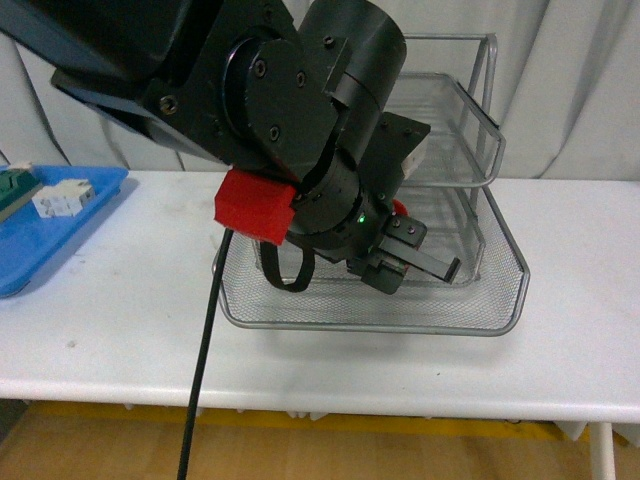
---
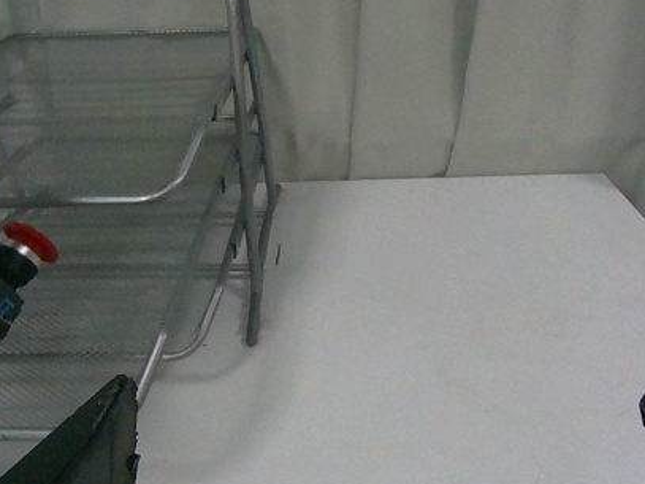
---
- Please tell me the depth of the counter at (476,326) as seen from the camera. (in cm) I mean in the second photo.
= 52.7
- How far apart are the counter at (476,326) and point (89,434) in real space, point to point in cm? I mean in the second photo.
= 47.3
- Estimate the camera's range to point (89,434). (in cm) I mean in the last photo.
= 8.4
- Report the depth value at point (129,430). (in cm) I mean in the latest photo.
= 9.6
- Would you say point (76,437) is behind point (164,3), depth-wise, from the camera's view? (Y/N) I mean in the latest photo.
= N.
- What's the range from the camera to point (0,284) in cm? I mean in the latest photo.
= 34.4
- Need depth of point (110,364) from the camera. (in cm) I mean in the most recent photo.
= 48.9
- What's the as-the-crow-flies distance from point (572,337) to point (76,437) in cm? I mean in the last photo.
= 49.2
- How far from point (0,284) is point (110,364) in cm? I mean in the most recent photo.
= 16.2
